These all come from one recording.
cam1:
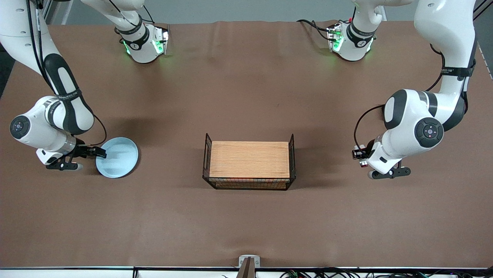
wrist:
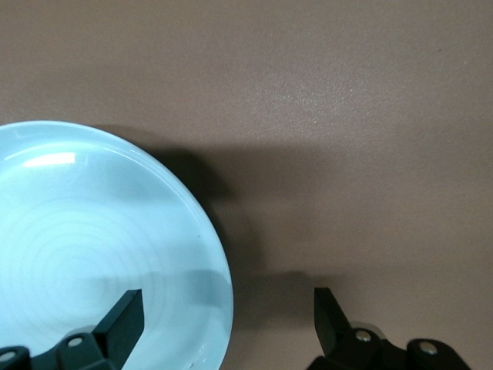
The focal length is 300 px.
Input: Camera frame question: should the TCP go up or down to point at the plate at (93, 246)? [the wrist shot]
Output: Needs to go up.
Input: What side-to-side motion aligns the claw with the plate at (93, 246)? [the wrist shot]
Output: My estimate is 79mm to the left.
